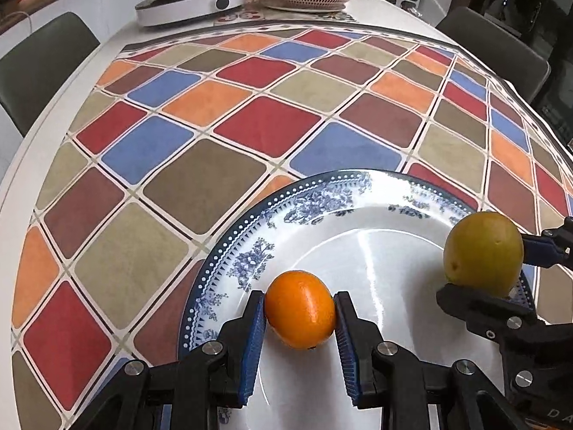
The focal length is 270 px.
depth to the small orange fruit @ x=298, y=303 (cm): 10.3
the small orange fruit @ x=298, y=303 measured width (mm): 28
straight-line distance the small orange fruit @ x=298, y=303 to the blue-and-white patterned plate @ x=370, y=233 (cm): 7.3
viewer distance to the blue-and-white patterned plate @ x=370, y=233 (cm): 15.5
